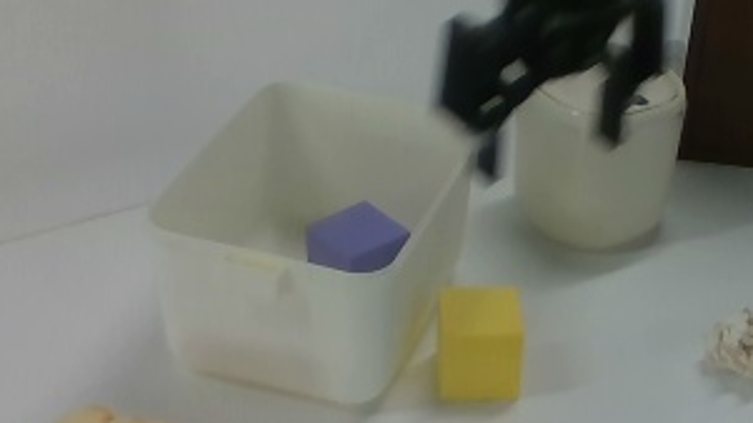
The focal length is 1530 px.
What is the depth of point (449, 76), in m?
0.84
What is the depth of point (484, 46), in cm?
82.1
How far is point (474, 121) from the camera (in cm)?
84.6
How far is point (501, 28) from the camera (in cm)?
83.5
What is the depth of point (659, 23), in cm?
89.8
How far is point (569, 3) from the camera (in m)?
0.82
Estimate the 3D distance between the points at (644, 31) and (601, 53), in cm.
4.3
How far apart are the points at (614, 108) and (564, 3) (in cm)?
11.9
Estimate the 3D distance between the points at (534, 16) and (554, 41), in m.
0.02
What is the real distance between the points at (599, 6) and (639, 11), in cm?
7.4
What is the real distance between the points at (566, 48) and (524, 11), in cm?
3.5
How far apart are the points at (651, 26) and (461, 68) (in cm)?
12.8
